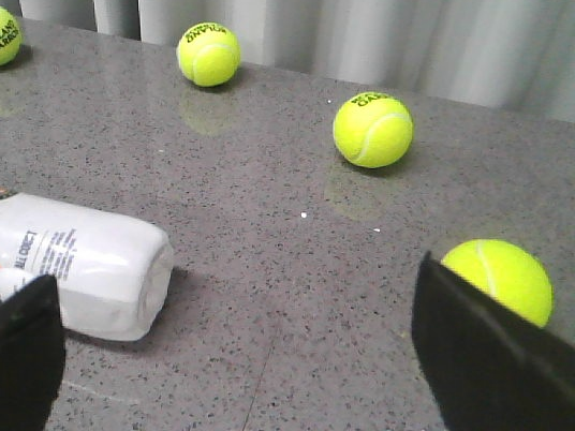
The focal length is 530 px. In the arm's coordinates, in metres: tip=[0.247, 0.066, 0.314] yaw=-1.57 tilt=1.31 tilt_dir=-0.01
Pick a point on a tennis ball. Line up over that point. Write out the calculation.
Tennis ball: pixel (512, 276)
Going straight down, the gripper lands: below the image
Error right in the image ≈ 0.167 m
Error up in the image ≈ 0.140 m
Image right, in the arm's axes = (cos(yaw), sin(yaw)) = (cos(-1.57), sin(-1.57)) = (0.001, -1.000)
Image up, in the arm's axes = (-sin(yaw), cos(yaw)) = (1.000, 0.001)
Move = error right × image right + error up × image up = 0.167 × (0.001, -1.000) + 0.140 × (1.000, 0.001) = (0.140, -0.167) m
New position = tip + move = (0.247, 0.066) + (0.140, -0.167) = (0.387, -0.101) m
Length of the move = √(0.140² + (-0.167)²) = 0.218 m
Already lined up (within 0.02 m)? 0.218 ≥ 0.02, so no
